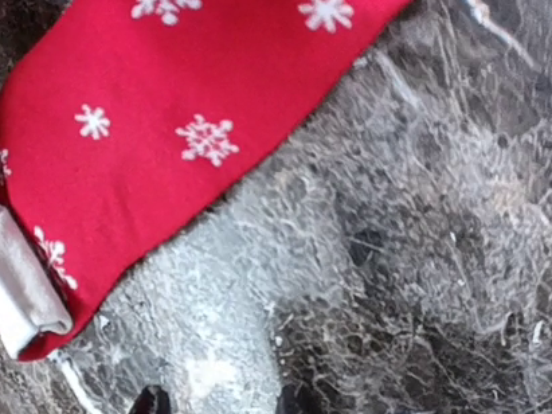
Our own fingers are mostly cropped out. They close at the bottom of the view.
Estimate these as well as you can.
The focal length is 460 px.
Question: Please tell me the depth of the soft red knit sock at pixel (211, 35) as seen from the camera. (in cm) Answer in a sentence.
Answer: The soft red knit sock at pixel (211, 35) sits about 12 cm away.

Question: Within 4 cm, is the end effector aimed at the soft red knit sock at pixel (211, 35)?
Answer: no

